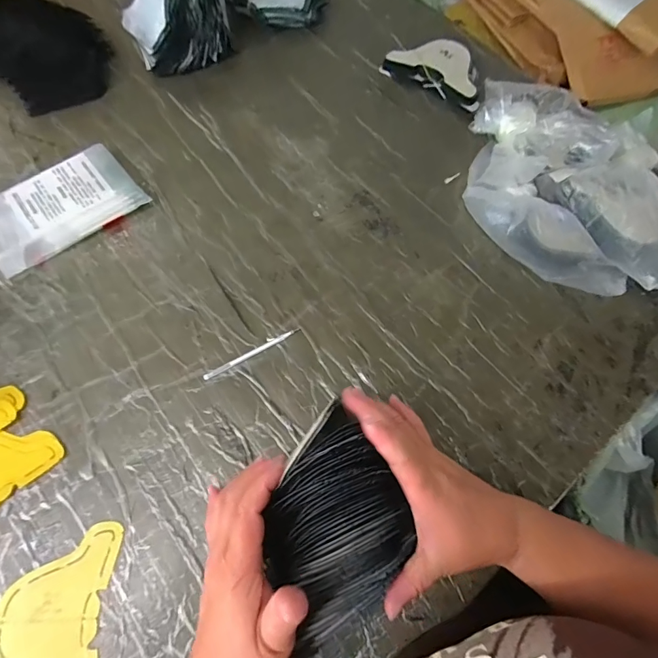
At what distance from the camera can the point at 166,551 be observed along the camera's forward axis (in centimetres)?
35.7

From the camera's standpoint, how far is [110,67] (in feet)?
1.860

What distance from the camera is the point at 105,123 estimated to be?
542 mm

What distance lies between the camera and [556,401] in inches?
16.35

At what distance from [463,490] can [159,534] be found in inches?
10.50

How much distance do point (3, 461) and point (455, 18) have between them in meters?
0.862

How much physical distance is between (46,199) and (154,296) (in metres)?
0.170

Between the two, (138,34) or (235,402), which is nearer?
(235,402)

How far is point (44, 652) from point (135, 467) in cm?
14.8

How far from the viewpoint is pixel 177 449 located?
0.390 meters

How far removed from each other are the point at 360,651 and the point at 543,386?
29.8 centimetres

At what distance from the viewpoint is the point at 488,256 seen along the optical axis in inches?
18.87

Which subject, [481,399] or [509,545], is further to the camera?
[481,399]

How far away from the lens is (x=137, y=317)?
44.3 cm

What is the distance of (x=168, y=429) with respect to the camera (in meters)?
0.398

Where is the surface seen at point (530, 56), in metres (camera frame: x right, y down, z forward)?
(0.297, -0.401, 0.594)

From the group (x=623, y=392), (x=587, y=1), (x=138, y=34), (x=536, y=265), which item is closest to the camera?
(x=623, y=392)

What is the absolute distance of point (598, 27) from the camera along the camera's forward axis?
0.584 meters

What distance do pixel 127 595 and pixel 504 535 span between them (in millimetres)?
313

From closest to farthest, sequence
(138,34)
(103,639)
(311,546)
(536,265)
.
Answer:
(311,546) < (103,639) < (536,265) < (138,34)

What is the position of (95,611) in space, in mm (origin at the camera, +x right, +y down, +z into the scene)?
(-195, 236, 337)

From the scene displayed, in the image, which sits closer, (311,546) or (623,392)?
(311,546)

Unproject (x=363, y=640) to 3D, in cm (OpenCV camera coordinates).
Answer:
(2.9, 25.6, 33.2)
